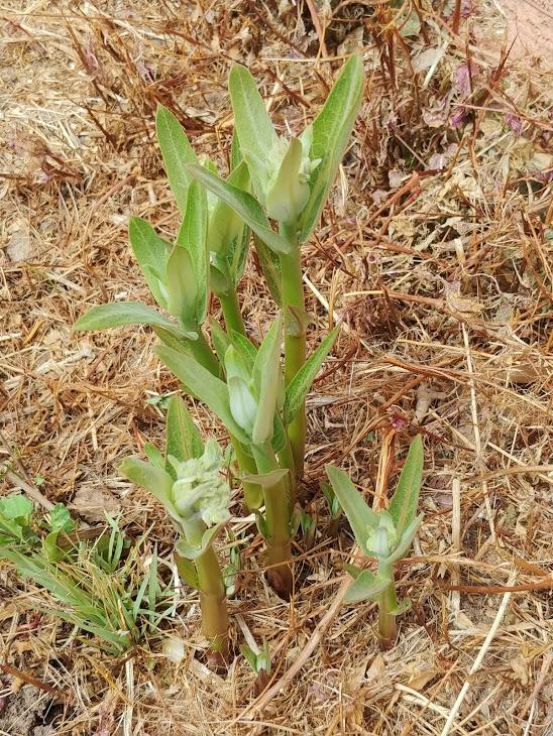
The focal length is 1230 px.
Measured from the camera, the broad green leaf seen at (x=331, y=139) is 62.6 centimeters away.
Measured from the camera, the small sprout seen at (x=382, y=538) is 64.1 centimeters away.
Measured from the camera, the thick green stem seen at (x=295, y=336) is 68.1 centimeters away.
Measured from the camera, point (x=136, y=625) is 75.1 centimeters away.
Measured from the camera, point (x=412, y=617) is 72.2 centimeters away.
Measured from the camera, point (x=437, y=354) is 84.7 centimeters away.
